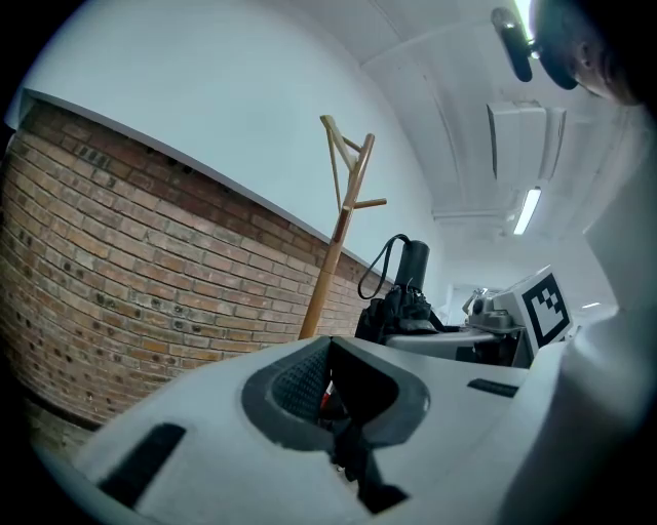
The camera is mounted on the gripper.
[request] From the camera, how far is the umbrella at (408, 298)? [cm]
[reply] Around 15.6 centimetres.
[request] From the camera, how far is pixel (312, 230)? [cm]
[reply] Around 72.2 centimetres.
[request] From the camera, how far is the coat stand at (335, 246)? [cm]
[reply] Around 36.3 centimetres.
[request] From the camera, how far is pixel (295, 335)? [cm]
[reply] Around 83.0 centimetres.
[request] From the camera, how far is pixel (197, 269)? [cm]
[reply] Around 49.4 centimetres.
